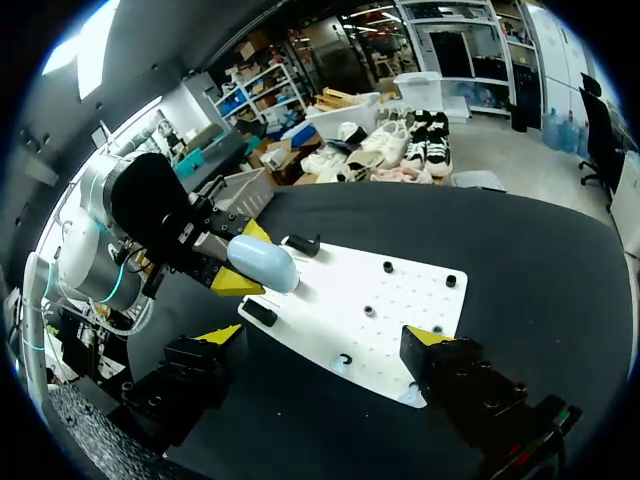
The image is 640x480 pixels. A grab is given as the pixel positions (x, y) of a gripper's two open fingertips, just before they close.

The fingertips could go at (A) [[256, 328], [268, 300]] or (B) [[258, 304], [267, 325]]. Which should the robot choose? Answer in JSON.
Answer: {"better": "A", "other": "too_narrow"}

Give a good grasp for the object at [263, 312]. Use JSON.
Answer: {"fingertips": [[255, 327], [270, 302]]}

